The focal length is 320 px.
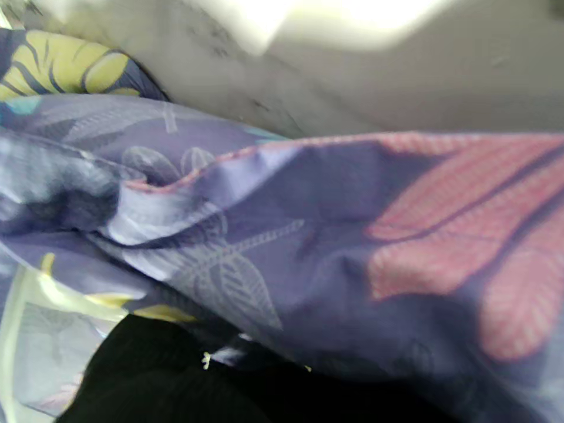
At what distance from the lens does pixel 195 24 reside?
4.02 inches

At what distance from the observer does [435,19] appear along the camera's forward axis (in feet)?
0.194

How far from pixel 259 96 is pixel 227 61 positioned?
14mm

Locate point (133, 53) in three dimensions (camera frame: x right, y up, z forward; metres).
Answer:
(-0.062, 0.066, 0.139)

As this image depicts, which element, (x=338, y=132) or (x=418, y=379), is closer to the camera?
(x=418, y=379)

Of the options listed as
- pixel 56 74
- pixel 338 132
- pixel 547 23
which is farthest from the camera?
pixel 56 74

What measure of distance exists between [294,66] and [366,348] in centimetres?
7.3

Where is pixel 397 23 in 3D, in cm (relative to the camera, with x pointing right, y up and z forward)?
(2.3, 3.7, 6.4)

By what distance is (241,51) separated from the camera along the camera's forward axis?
0.098 metres

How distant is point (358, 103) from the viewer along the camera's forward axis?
0.275ft

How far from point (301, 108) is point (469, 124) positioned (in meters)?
0.048

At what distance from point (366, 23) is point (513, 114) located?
0.035 metres

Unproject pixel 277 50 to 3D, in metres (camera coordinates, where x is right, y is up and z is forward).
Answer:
(-0.001, 0.044, 0.089)

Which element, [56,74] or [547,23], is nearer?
[547,23]

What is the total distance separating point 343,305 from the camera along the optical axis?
61 millimetres

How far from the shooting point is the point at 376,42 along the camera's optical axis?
70mm

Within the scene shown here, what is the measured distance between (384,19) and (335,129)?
1.37 inches

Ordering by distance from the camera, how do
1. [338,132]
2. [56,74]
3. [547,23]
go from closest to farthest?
[547,23], [338,132], [56,74]

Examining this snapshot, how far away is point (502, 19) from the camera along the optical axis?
0.173ft

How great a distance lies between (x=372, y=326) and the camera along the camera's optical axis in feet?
0.192

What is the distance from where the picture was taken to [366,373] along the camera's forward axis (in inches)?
2.38

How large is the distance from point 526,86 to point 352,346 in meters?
0.058
